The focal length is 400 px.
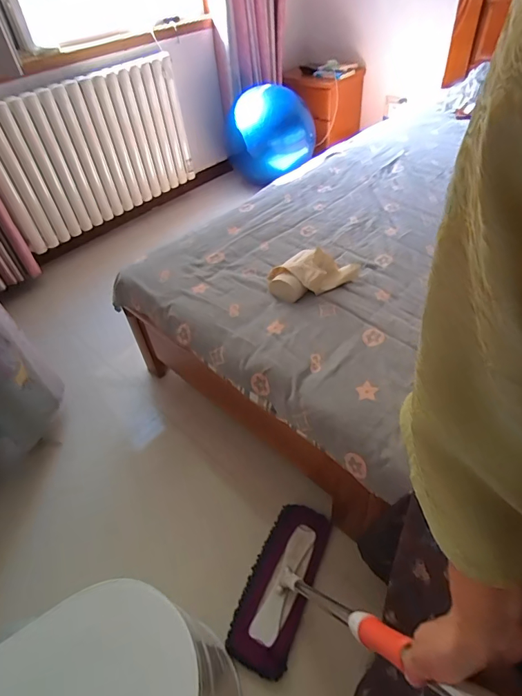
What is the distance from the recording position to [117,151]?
2.244 metres

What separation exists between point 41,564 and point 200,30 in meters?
2.653

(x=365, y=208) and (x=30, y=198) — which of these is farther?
(x=30, y=198)

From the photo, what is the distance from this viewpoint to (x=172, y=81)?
2.310 metres

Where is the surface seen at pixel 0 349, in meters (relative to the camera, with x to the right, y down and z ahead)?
(-0.738, 0.005, 1.146)

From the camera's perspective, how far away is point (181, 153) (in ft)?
8.542

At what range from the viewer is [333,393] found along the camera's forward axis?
2.825ft

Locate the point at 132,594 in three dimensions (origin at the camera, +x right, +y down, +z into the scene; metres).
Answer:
(-0.240, 0.459, 0.754)

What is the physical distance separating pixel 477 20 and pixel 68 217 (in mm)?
2312

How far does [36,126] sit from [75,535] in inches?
70.52

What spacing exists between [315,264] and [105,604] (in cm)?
88.7

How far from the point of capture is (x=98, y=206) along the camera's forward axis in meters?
2.282

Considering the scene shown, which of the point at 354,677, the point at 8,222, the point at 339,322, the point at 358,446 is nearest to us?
the point at 358,446

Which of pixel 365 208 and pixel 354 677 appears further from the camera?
pixel 365 208

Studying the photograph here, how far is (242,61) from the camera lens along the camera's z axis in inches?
90.62

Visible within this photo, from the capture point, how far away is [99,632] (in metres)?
0.730

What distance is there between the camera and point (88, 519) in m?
1.347

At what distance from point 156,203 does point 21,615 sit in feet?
7.139

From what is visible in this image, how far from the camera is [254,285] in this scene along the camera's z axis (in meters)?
1.160

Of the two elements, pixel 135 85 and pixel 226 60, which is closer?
pixel 135 85

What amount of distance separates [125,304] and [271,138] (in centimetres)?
152.2

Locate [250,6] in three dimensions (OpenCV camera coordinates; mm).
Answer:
(-58, -1852, 2195)

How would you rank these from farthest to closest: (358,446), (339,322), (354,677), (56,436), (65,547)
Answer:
(56,436), (65,547), (354,677), (339,322), (358,446)
